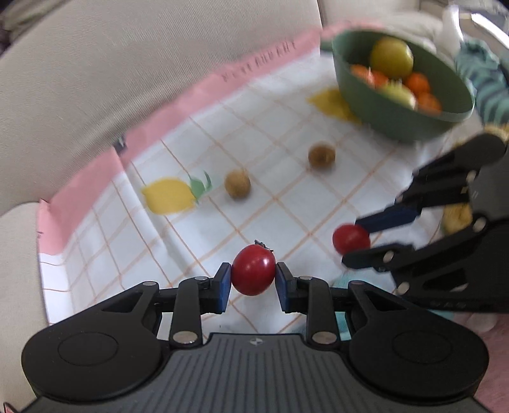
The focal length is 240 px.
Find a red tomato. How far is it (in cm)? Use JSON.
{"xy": [254, 274], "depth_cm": 13.3}
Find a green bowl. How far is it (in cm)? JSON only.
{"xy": [391, 118], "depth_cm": 20.1}
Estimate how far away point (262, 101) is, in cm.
29.1
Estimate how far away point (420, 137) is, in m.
0.209
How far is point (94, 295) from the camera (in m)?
0.218
